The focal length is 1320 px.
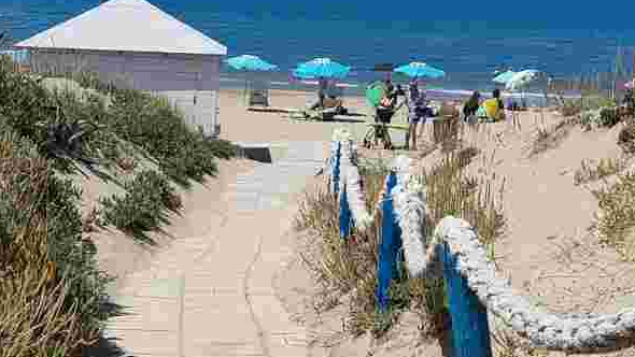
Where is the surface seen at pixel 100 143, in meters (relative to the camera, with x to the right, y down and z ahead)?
(-2.62, -0.42, 15.82)

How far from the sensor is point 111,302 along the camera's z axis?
32.6 feet

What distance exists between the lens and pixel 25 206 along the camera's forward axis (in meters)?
9.10

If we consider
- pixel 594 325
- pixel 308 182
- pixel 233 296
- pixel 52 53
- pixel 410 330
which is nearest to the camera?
pixel 594 325

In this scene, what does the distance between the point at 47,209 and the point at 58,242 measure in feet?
4.24

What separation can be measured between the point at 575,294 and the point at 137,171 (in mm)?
9431

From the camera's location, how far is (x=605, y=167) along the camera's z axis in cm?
958

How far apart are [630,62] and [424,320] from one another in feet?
26.3

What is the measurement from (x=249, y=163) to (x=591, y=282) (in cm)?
1538

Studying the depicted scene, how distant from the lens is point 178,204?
1555 cm

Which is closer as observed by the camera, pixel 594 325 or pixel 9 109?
pixel 594 325

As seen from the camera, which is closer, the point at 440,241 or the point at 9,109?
the point at 440,241

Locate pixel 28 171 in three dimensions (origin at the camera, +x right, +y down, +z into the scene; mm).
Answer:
(-2338, -58, 10559)

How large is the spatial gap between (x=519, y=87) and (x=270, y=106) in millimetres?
8859

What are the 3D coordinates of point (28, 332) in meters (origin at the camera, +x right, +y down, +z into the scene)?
(-1.23, 0.66, 5.53)

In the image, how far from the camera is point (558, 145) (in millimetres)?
11221

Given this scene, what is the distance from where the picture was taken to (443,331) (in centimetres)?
710

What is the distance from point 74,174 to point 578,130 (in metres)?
5.62

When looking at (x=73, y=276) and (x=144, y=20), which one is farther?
(x=144, y=20)

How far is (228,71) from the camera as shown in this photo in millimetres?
59301

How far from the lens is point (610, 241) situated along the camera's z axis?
766cm

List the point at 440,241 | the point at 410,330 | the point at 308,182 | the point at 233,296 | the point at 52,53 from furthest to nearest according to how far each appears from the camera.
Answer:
the point at 52,53 > the point at 308,182 > the point at 233,296 > the point at 410,330 > the point at 440,241

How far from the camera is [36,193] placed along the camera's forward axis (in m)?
10.0
